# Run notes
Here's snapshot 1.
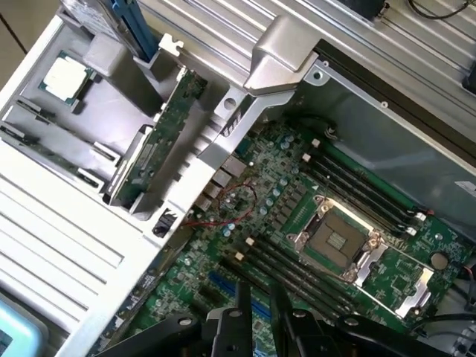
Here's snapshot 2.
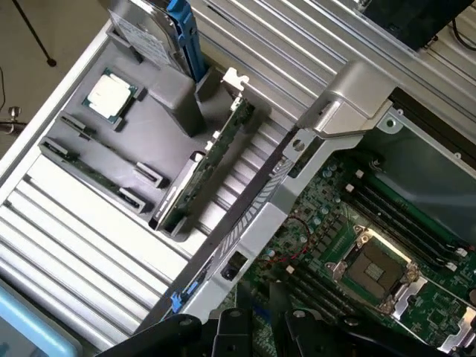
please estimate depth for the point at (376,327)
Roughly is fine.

96mm

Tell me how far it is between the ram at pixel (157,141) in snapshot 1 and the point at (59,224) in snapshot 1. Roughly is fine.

181mm

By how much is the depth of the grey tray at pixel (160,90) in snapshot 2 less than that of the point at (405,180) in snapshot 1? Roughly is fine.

84mm

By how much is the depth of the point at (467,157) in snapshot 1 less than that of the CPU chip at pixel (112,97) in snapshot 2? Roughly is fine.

153mm

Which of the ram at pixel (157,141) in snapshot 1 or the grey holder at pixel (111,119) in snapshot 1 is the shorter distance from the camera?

the ram

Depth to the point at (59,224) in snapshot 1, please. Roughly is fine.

365mm

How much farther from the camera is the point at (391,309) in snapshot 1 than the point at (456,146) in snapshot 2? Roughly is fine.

141mm

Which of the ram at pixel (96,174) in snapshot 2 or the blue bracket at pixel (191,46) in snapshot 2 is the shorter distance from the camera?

the blue bracket

